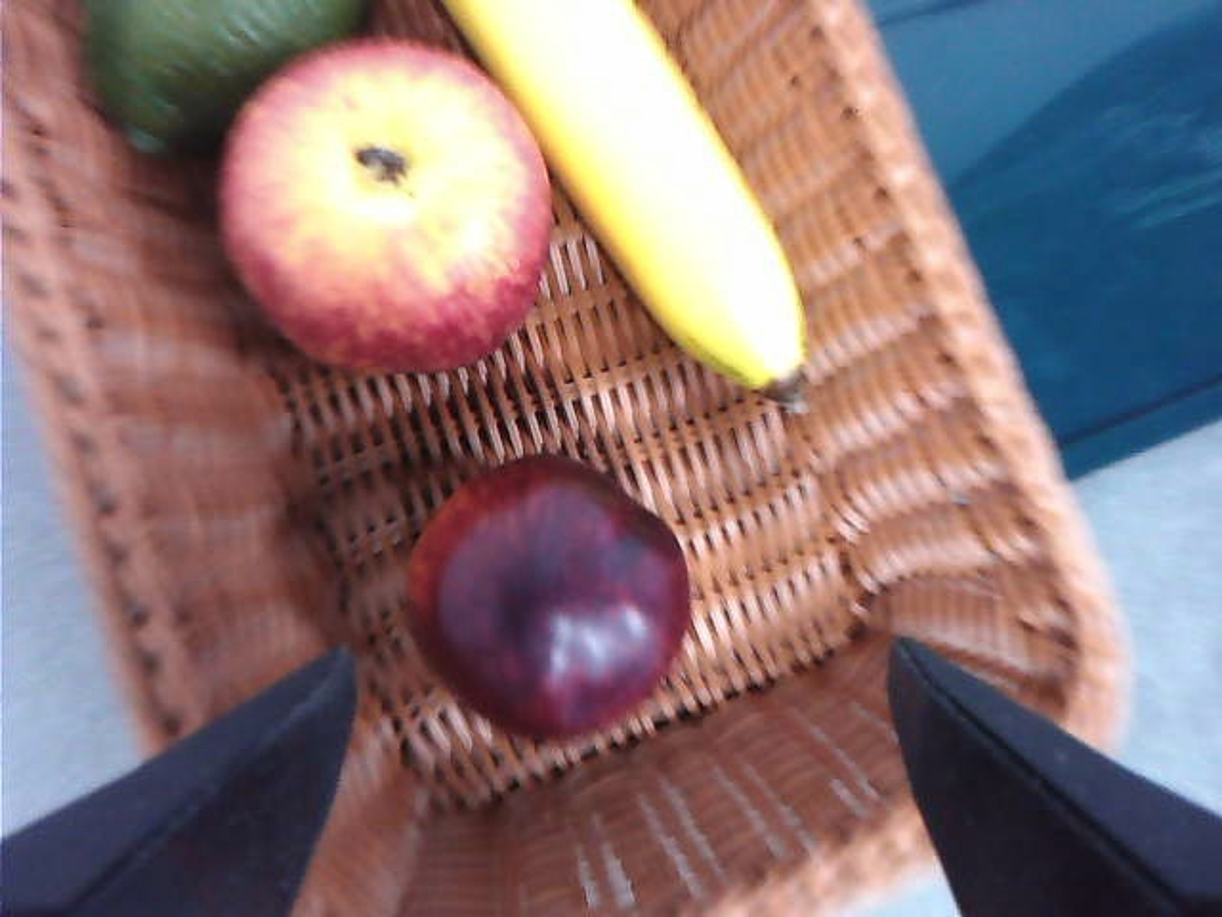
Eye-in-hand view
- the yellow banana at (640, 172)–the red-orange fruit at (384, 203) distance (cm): 6.6
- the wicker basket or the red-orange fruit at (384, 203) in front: red-orange fruit
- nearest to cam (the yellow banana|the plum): plum
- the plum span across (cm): 5.9
